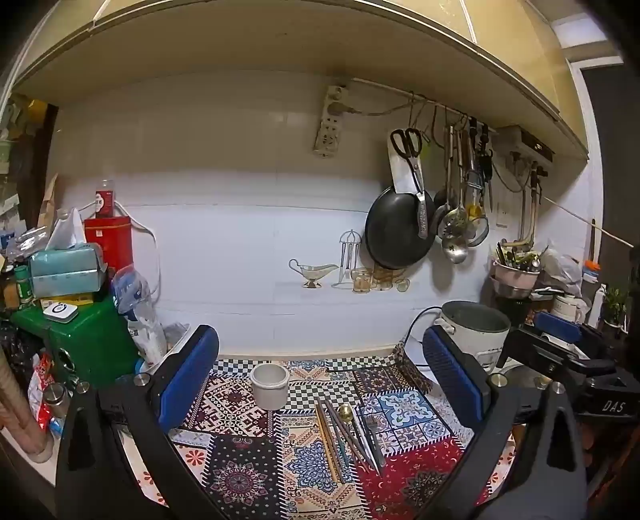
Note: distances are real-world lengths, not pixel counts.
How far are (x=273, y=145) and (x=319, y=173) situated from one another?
138mm

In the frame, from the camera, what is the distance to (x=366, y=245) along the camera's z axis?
62.9 cm

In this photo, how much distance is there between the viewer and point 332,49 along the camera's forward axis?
0.393m

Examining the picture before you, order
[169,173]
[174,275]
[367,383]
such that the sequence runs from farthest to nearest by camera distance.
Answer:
[367,383] → [174,275] → [169,173]

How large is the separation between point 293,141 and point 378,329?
23.79 inches

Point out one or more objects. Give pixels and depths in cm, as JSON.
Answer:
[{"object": "white cup", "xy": [270, 385], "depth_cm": 47.8}, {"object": "utensils", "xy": [347, 434], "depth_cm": 44.1}, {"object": "patterned mat", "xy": [240, 452], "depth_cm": 36.0}]

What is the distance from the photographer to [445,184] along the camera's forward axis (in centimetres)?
67.0

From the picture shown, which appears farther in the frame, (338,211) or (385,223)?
(338,211)

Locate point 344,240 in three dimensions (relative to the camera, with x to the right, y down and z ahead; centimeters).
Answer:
(6.4, -4.7, 65.9)

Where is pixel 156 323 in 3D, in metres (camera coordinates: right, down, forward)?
(-0.391, 0.155, 0.475)

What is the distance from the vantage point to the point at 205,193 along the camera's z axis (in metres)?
0.558

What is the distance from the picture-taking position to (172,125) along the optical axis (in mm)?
493

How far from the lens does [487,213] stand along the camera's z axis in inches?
25.89

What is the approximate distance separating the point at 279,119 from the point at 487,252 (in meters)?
0.848

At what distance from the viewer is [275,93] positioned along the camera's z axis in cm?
53.2

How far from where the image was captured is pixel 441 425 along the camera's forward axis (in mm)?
444

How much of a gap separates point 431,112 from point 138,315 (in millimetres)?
953

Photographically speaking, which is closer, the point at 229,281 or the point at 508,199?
the point at 229,281
